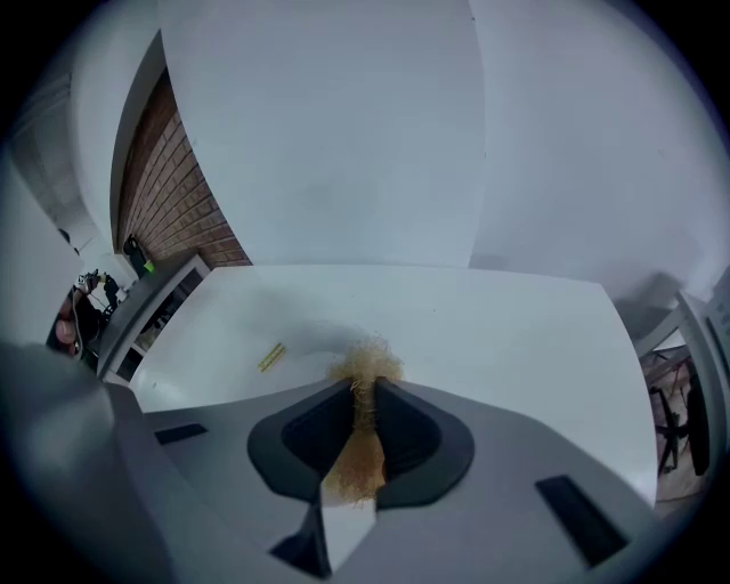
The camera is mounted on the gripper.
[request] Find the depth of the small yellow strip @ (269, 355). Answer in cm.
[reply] It's 16.3 cm away.
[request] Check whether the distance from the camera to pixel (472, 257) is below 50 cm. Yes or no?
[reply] yes
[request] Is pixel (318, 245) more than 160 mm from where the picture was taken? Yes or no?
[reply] yes
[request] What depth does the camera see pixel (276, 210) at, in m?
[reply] Maybe 0.223 m.
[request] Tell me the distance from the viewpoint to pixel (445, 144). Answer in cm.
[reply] Its depth is about 12.0 cm.
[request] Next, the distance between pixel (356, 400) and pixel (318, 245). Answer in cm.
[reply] ~21.7 cm
